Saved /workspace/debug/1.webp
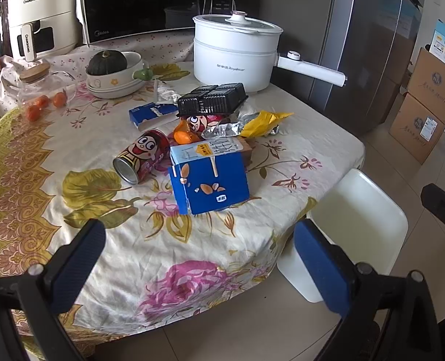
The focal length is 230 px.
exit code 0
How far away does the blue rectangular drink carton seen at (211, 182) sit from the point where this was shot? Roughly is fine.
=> 296 mm
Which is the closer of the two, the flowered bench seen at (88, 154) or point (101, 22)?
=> the flowered bench seen at (88, 154)
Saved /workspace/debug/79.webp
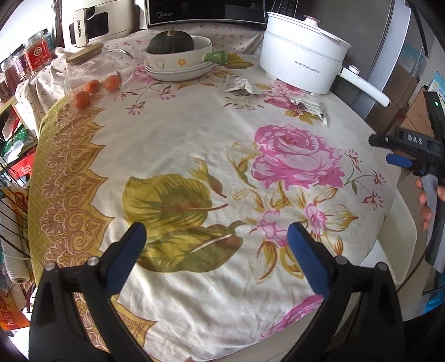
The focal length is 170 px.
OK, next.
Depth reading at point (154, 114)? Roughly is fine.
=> 263 mm
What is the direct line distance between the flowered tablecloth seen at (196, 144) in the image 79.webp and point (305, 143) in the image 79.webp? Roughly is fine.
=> 173 mm
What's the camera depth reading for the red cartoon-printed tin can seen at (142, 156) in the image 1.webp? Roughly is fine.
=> 305 mm
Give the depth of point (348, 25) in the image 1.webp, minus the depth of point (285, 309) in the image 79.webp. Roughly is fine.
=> 284 mm
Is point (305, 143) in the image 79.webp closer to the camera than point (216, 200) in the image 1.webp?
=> yes
